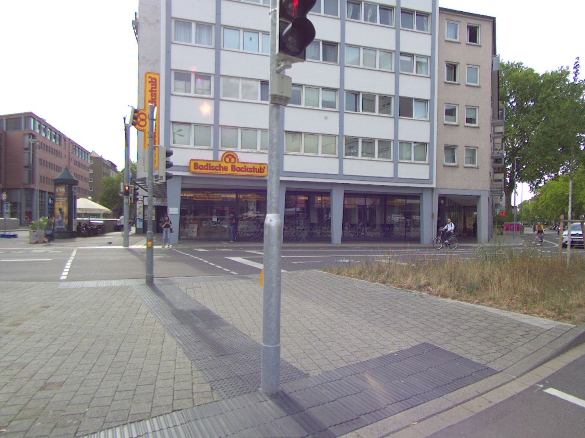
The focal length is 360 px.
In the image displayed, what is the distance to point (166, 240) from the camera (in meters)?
19.0

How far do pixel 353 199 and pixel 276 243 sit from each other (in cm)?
2629

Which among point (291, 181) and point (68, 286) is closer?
point (68, 286)

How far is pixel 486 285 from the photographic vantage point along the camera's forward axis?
6.50 metres

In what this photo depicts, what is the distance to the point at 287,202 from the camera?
32.1 metres

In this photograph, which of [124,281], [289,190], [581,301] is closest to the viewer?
[581,301]

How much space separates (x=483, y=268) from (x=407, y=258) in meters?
2.65

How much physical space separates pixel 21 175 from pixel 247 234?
208ft

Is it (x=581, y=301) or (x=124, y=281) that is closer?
(x=581, y=301)

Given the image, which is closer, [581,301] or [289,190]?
[581,301]

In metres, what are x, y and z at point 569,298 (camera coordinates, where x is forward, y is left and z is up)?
(5.87, -4.43, -1.23)

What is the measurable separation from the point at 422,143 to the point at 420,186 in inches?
110

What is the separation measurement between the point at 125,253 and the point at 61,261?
2309 millimetres

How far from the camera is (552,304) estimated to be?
5439 mm

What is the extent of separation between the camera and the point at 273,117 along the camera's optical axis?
10.3 feet

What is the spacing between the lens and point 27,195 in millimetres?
66355

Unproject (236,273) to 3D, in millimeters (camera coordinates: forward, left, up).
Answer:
(9055, 1414, -1329)

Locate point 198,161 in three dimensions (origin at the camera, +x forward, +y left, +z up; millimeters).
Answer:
(20074, 5295, 3106)

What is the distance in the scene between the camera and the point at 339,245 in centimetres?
1845

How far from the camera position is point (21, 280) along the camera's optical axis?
788cm

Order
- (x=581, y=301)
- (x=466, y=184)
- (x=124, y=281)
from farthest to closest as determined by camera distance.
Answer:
(x=466, y=184) → (x=124, y=281) → (x=581, y=301)

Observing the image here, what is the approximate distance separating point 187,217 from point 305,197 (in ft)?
29.2

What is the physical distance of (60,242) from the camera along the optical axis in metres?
16.9
